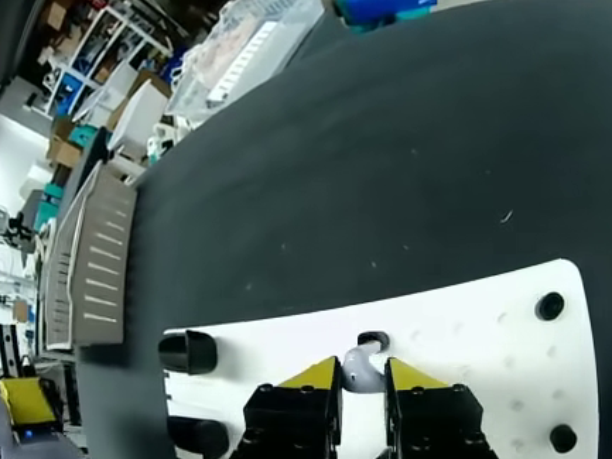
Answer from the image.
(1) Please tell me the depth of pixel column 236, row 305 as seen from the camera. Answer in inches.
Solution: about 8.0 in
(2) Depth-wise, pixel column 553, row 454 or pixel column 132, row 109: which comes first?
Solution: pixel column 553, row 454
(3) From the camera's point of view, is pixel column 379, row 384 or pixel column 468, row 212 farther away?
Solution: pixel column 468, row 212
(4) Let me know the depth of pixel column 440, row 153. Answer in inches.
Solution: about 6.0 in
(5) How far does the camera sit from pixel column 420, row 228, in inches?
Solution: about 5.7 in
(6) Based on this photo, what's the distance between pixel column 420, row 228 and pixel column 236, row 305, in inches?
Solution: about 5.3 in
